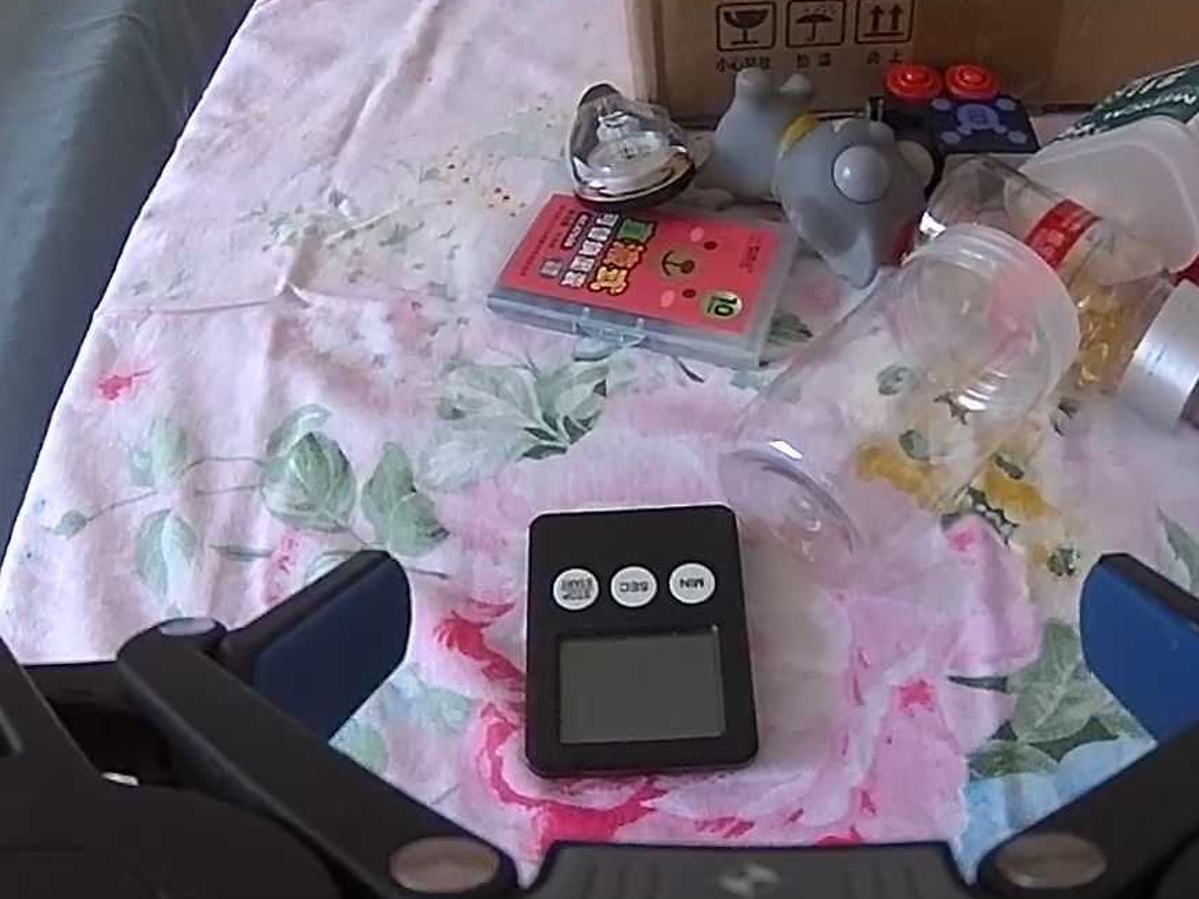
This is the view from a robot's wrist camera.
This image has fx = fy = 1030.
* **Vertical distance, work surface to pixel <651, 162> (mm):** 27
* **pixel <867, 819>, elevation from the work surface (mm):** 0
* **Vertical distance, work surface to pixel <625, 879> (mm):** 164
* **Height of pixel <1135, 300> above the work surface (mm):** 38
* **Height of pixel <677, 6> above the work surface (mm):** 51
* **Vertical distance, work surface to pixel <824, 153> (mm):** 39
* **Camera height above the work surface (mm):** 230
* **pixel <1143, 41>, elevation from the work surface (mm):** 32
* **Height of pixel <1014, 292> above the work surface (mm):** 46
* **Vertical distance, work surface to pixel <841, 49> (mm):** 30
